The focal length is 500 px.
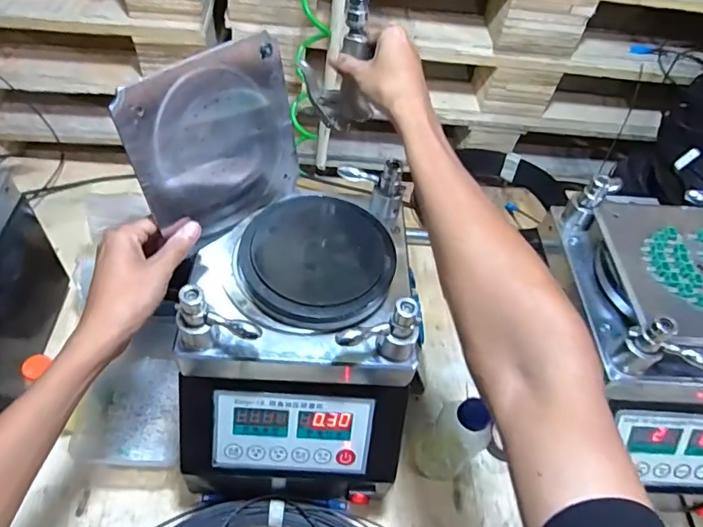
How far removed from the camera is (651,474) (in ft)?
1.724

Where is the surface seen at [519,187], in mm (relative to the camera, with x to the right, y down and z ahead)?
(320, -146, 970)

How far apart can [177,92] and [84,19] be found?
0.517m

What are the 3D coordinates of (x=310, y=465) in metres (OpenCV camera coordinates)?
(-0.042, 0.202, 0.499)

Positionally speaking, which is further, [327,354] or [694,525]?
[694,525]

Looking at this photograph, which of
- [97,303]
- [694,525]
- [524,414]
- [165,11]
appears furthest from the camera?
[165,11]

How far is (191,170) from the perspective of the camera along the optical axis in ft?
1.495

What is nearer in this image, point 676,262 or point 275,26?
point 676,262

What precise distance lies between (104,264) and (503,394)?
1.097ft

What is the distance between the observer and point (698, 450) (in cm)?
52.6

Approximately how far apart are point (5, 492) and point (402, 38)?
19.16 inches

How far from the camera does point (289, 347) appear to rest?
0.444 m

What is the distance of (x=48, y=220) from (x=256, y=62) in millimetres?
529

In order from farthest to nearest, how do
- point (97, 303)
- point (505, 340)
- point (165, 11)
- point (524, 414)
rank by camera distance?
1. point (165, 11)
2. point (97, 303)
3. point (505, 340)
4. point (524, 414)

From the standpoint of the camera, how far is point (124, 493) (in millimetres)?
567

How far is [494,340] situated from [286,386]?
0.758 ft

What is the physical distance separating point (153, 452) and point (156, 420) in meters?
0.040

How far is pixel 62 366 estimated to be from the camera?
14.46 inches

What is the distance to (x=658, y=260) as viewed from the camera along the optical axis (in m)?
0.505

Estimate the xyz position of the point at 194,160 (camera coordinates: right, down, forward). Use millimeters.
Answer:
(-145, -95, 453)

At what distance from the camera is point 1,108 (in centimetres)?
100.2

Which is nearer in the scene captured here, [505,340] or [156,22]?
[505,340]

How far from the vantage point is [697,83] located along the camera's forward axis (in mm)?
842
